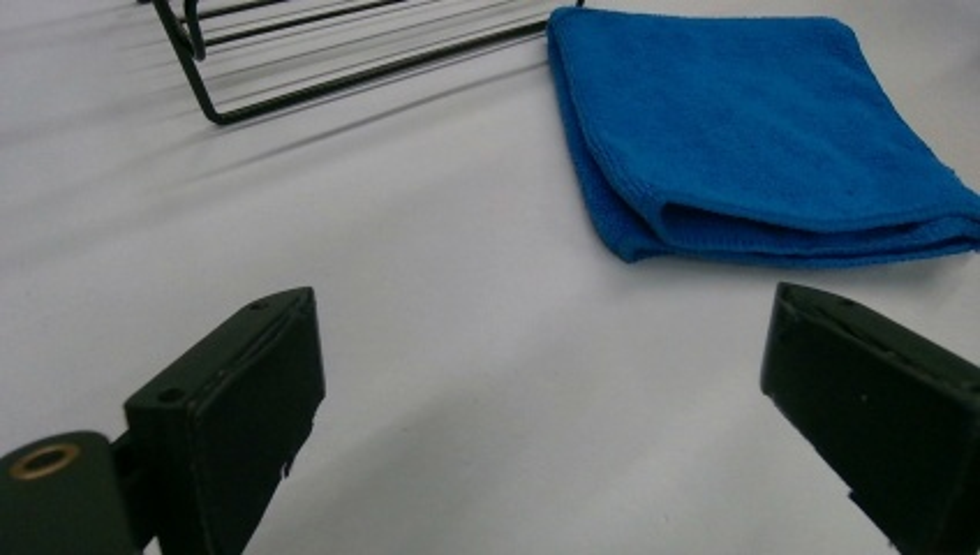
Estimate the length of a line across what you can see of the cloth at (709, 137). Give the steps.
Actual size ≈ 16.2 cm
Endpoints: (565, 132), (926, 146)
Size in the image = √((926 − 565)² + (146 − 132)²) = 361 px
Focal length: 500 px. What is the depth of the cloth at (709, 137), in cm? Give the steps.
Distance from the camera = focal length × actual size / size in the image = 500 × 16.2 / 361 = 22.4 cm
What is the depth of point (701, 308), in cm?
17.2
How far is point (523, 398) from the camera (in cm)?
14.6
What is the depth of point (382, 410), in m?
0.140
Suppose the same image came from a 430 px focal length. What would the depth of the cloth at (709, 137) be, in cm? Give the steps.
Distance from the camera = focal length × actual size / size in the image = 430 × 16.2 / 361 = 19.3 cm
